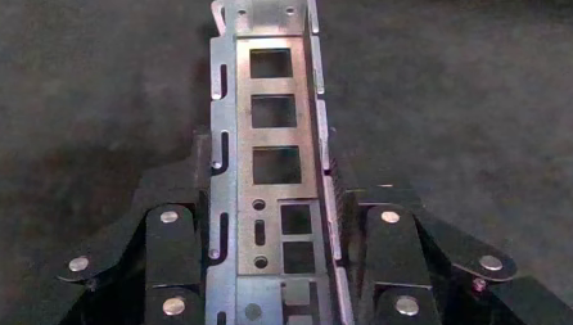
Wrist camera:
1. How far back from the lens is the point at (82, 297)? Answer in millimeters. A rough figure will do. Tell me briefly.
I'd say 98 mm.
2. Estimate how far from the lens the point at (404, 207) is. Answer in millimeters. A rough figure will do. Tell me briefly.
That's 127 mm.
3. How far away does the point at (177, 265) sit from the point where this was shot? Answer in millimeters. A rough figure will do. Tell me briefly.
Looks like 104 mm.
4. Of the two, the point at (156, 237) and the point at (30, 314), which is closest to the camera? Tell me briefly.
The point at (30, 314) is nearer the lens.
